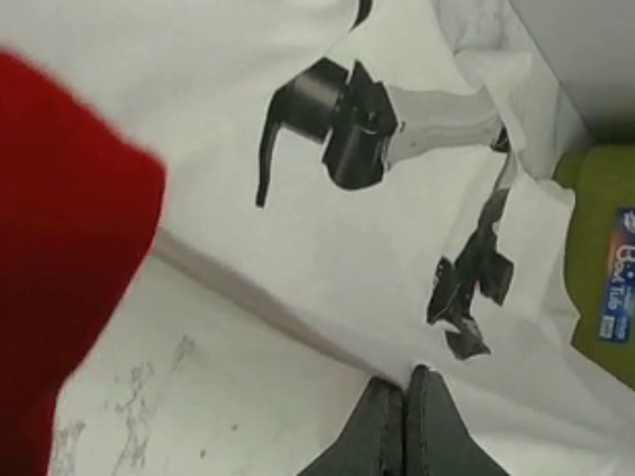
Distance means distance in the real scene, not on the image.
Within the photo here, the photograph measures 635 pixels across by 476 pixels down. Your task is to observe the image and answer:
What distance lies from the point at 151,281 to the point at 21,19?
10.7 centimetres

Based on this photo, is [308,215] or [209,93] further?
[308,215]

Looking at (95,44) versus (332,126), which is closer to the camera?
(95,44)

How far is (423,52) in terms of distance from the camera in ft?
1.450

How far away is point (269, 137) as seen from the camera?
38.2 cm

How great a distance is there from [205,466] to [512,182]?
0.329 metres

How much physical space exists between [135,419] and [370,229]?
18.9 cm

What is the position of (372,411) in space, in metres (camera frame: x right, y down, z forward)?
(0.008, 0.026, 0.119)

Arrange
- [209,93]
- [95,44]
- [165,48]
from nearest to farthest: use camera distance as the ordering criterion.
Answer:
[95,44] → [165,48] → [209,93]

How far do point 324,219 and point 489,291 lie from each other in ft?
0.736

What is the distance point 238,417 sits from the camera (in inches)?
15.05

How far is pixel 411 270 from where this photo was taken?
515 millimetres

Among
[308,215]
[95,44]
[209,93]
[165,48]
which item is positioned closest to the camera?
[95,44]

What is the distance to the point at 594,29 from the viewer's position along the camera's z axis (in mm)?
618

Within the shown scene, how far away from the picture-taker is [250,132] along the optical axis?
1.216 feet

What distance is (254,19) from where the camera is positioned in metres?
0.365

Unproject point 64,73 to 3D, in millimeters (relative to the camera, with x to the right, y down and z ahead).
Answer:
(-84, -55, 287)

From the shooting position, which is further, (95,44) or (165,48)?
(165,48)

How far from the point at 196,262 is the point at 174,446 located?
78mm

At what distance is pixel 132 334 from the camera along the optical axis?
32.3 cm

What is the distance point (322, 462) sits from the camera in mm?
98

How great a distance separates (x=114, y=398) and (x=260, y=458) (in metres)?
0.107

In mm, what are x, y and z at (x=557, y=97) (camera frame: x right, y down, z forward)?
(221, -129, 731)
